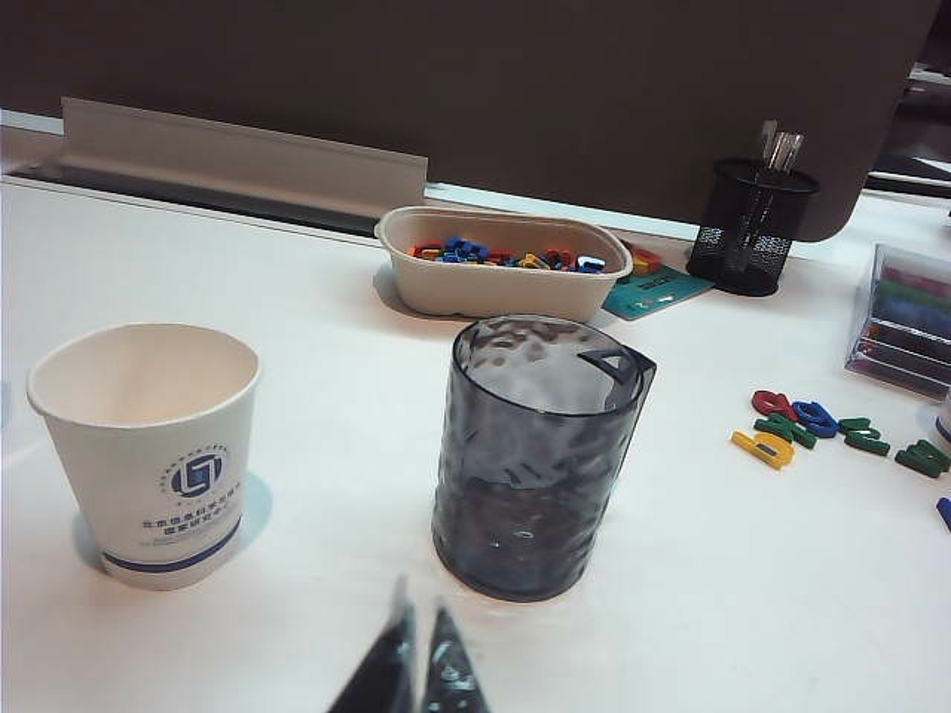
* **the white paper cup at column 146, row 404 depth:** 0.279 m.
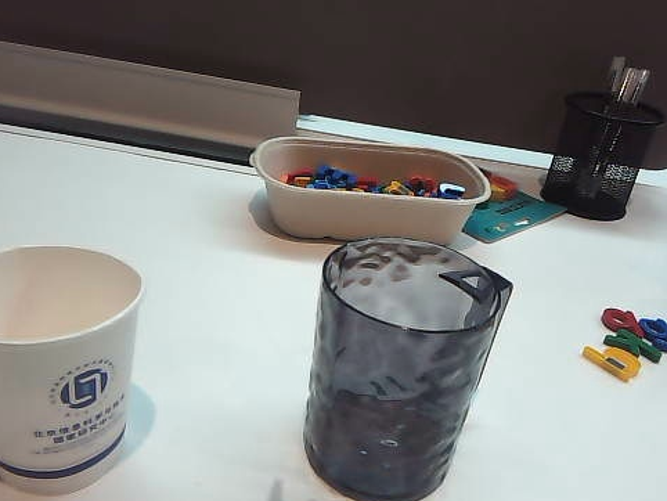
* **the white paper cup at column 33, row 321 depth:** 0.278 m.
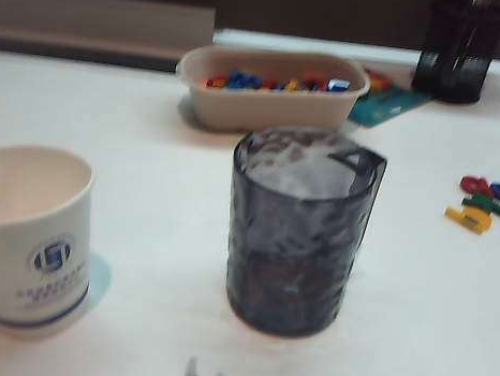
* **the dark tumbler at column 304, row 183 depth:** 0.304 m.
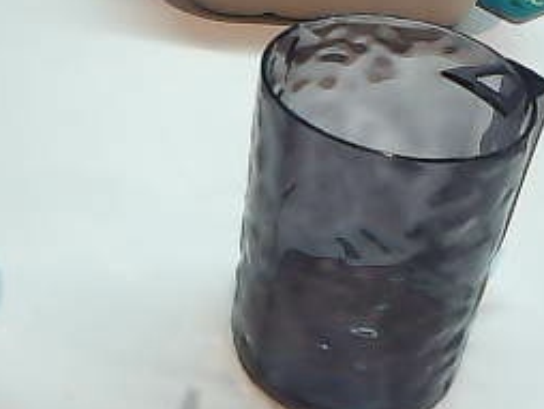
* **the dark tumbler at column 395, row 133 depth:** 0.313 m.
